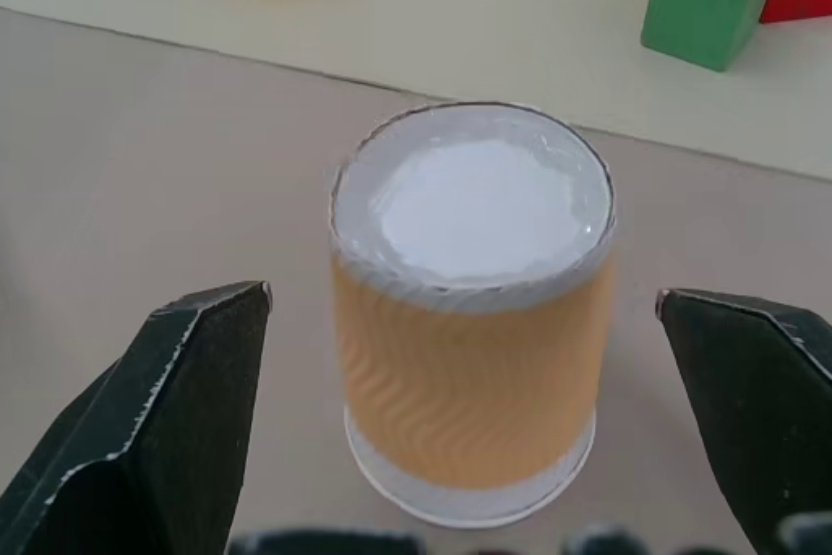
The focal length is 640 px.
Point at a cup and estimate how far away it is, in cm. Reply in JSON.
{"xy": [472, 312], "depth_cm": 11.9}
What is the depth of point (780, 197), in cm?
24.9
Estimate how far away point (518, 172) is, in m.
0.135
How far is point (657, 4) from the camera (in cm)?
28.9
